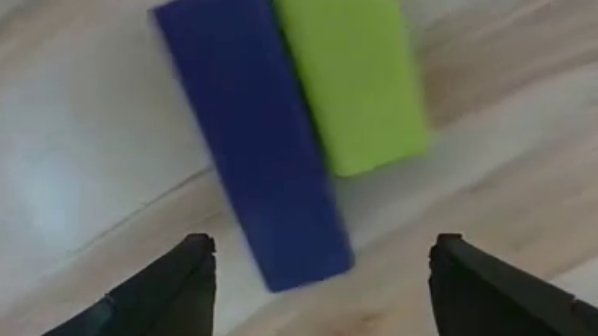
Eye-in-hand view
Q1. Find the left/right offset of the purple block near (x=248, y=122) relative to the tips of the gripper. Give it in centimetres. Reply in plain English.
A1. Laterally, the purple block near (x=248, y=122) lies away from the gripper tips by 1.6 cm left.

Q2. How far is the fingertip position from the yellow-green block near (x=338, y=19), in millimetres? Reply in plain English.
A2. The yellow-green block near (x=338, y=19) is located 49 mm from the end effector's fingertips.

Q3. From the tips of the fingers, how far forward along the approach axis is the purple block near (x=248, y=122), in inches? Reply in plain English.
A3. The remaining forward travel before the fingers are even with the purple block near (x=248, y=122) is 0.5 in.

